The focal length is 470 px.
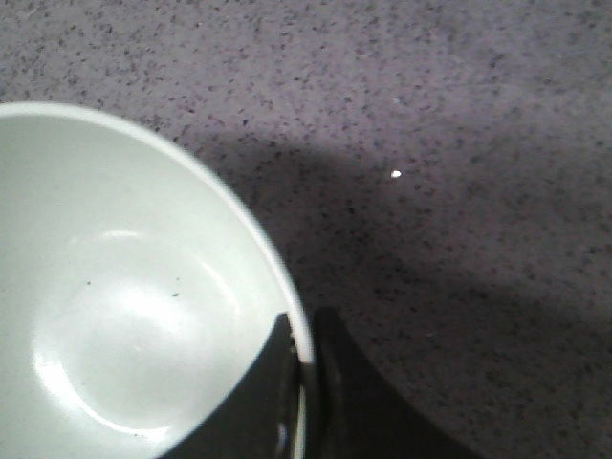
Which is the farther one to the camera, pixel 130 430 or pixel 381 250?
pixel 381 250

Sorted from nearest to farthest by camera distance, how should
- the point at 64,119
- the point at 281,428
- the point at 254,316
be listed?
the point at 281,428
the point at 64,119
the point at 254,316

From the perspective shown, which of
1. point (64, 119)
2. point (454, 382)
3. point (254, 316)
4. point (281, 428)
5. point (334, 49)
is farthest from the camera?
point (334, 49)

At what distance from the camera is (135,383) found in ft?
0.49

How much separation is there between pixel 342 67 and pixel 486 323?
0.388 ft

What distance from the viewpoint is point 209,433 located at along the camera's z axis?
6.7 cm

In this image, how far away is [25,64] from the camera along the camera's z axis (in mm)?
236

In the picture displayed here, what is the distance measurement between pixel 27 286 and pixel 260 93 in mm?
118

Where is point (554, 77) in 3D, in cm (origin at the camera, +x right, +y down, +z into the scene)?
(9.7, -5.4, 18.4)

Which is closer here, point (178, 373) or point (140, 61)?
point (178, 373)

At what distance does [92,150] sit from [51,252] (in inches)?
1.66

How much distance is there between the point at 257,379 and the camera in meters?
0.08

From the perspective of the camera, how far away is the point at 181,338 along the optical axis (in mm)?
147

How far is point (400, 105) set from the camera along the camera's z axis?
0.638 ft

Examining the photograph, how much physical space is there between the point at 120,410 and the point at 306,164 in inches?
4.45

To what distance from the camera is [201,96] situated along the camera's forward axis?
214mm

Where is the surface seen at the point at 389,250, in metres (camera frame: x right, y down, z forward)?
(0.034, 0.012, 0.186)

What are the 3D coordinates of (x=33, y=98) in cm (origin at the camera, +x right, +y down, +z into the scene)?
(-13.1, -5.9, 23.2)

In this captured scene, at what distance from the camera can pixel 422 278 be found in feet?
0.60

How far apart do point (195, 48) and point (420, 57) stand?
10.1 cm

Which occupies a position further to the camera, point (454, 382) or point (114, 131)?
point (454, 382)

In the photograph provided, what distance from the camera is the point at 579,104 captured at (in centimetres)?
18.1

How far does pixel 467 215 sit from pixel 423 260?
24 mm
